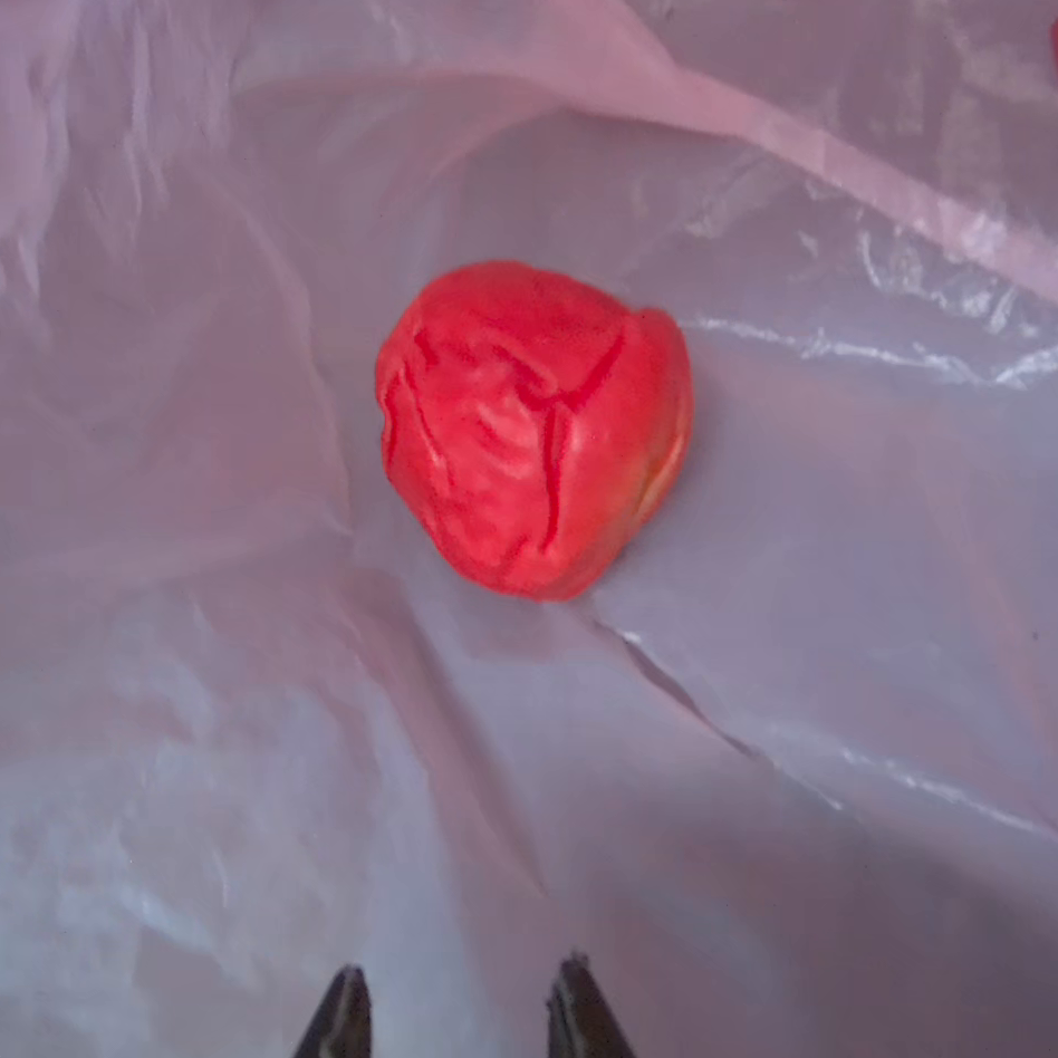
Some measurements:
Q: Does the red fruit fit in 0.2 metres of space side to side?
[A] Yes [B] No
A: A
